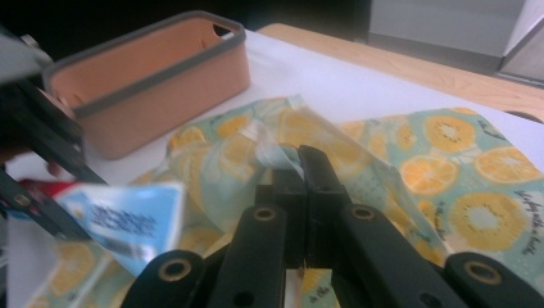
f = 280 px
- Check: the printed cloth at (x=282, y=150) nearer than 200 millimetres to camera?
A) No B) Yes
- B) Yes
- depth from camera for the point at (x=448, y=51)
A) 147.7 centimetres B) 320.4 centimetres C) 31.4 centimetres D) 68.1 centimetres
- A) 147.7 centimetres
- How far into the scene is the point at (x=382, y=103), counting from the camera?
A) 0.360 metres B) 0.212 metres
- A) 0.360 metres
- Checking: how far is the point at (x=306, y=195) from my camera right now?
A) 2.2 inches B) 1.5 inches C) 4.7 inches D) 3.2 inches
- D) 3.2 inches
